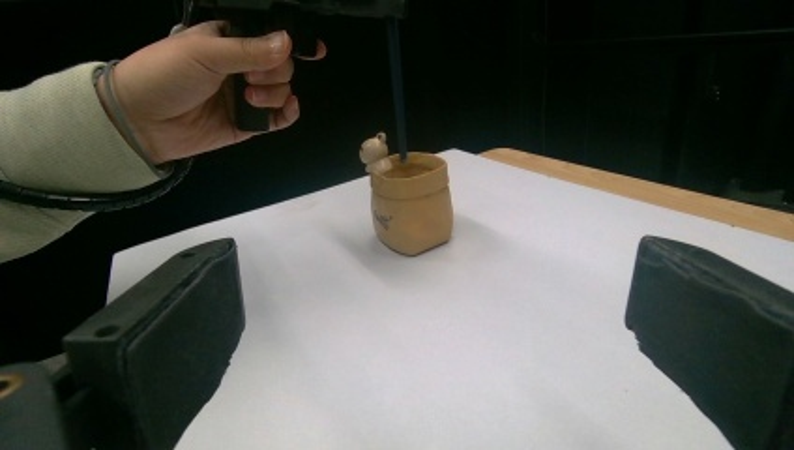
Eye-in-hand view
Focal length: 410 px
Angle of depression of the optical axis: 25°
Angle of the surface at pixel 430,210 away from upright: 1°
